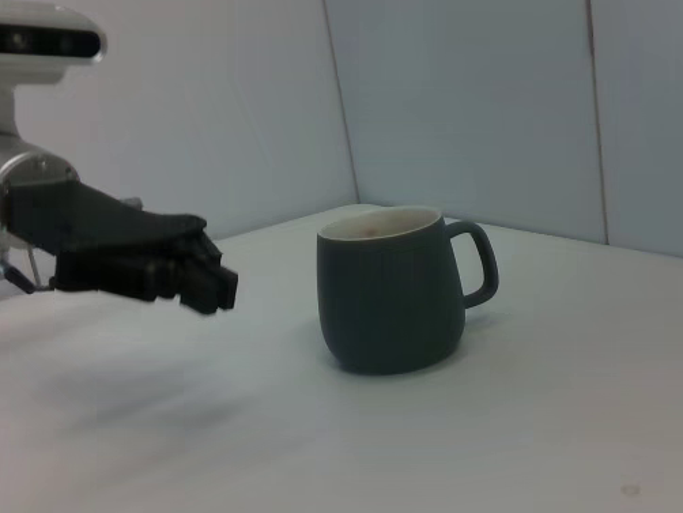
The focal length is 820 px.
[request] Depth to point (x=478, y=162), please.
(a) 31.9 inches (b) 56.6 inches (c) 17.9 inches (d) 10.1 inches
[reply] (a) 31.9 inches
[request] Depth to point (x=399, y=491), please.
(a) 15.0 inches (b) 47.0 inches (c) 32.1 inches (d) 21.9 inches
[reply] (a) 15.0 inches
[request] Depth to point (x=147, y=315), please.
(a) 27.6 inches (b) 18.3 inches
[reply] (a) 27.6 inches
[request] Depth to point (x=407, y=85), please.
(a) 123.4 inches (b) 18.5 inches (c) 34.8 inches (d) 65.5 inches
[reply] (c) 34.8 inches
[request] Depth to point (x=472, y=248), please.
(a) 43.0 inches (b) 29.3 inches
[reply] (b) 29.3 inches
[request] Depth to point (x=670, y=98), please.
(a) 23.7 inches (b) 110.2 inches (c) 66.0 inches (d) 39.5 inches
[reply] (a) 23.7 inches
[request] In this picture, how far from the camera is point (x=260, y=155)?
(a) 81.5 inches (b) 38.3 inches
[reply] (b) 38.3 inches
